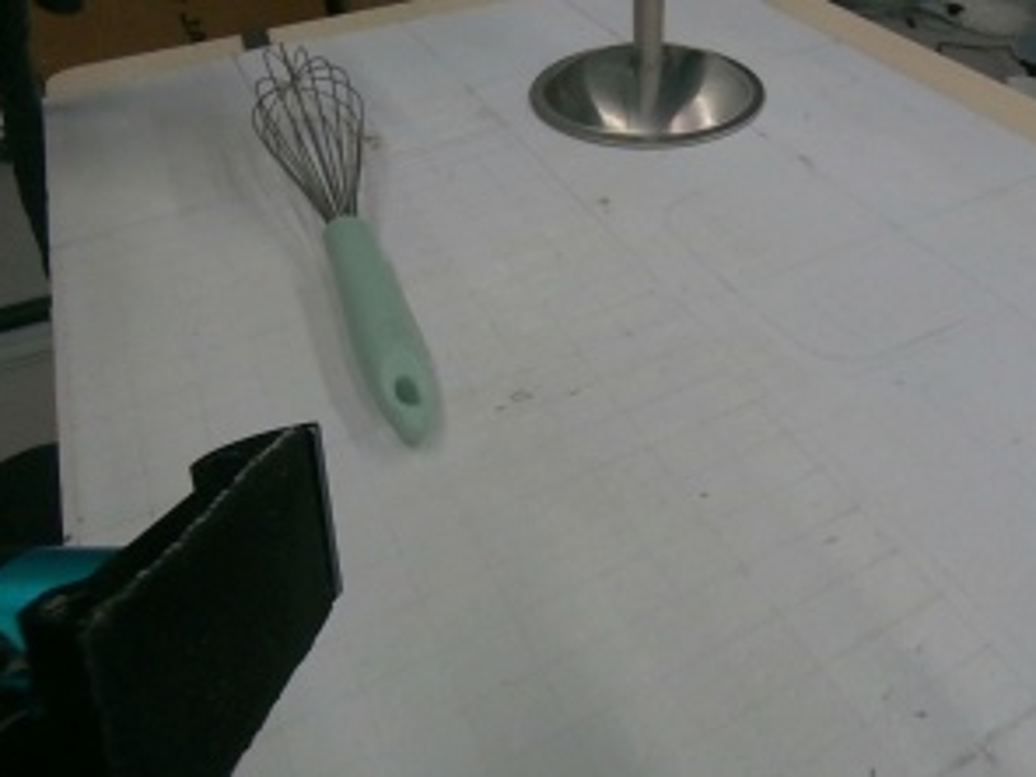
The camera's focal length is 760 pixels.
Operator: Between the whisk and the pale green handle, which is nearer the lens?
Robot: pale green handle
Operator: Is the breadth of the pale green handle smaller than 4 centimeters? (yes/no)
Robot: Yes.
